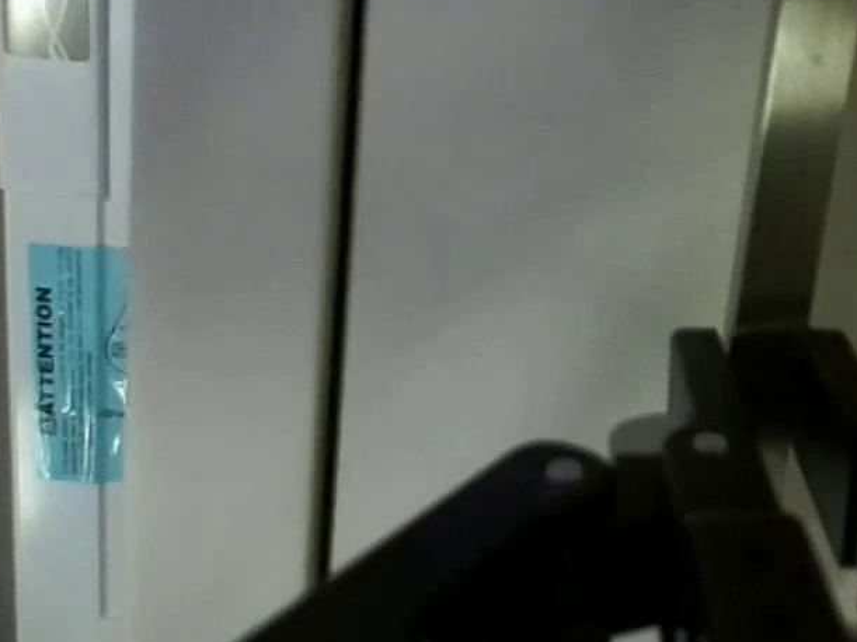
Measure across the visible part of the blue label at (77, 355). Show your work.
Physical size ≈ 9.1 cm
Edges: (76, 246), (79, 480)
Size in pixels = sqrt((79 - 76)^2 + (480 - 246)^2) = 234 px
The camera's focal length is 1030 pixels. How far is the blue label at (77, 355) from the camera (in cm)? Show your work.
Distance from the camera = focal length * physical size / size in pixels = 1030 * 9.1 / 234 = 40.1 cm
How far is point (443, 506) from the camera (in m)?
0.11
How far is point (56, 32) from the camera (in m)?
0.35
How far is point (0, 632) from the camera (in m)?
0.94
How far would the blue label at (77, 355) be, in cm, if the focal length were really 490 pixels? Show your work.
Distance from the camera = focal length * physical size / size in pixels = 490 * 9.1 / 234 = 19.1 cm
